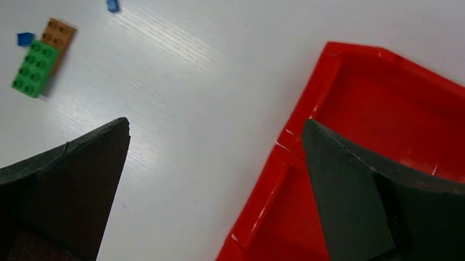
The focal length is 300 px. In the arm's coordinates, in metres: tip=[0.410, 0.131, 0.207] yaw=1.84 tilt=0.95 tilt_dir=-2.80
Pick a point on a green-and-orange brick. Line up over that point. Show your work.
Green-and-orange brick: pixel (38, 58)
Where the gripper would land: (238, 116)
Offset right in the picture: about -0.236 m
Offset up in the picture: about 0.067 m
Picture right, in the arm's axes = (cos(yaw), sin(yaw)) = (cos(1.84), sin(1.84)) = (-0.266, 0.964)
Picture up, in the arm's axes = (-sin(yaw), cos(yaw)) = (-0.964, -0.266)
Move = offset right * picture right + offset up * picture up = -0.236 * (-0.266, 0.964) + 0.067 * (-0.964, -0.266) = (-0.002, -0.245) m
Target = tip + move = (0.410, 0.131) + (-0.002, -0.245) = (0.408, -0.114) m
Length of the move = sqrt((-0.002)^2 + (-0.245)^2) = 0.245 m
Lined up to begin with (within 0.02 m)? 0.245 >= 0.02, so no
